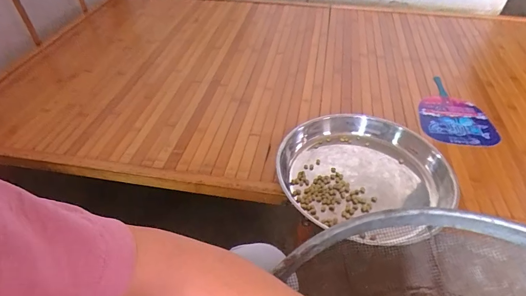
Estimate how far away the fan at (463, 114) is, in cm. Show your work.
Endpoints: (426, 97), (488, 146)
Physical span: about 20.7 cm
Apparent span = sqrt((488 - 426)^2 + (146 - 97)^2) = 79 px
Focal length: about 320 px
Distance = focal length * physical span / apparent span = 320 * 20.7 / 79 = 83.8 cm
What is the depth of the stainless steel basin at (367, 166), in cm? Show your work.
Endpoints: (280, 144), (457, 207)
Physical span: about 37.5 cm
Apparent span = sqrt((457 - 280)^2 + (207 - 144)^2) = 188 px
Distance = focal length * physical span / apparent span = 320 * 37.5 / 188 = 63.8 cm
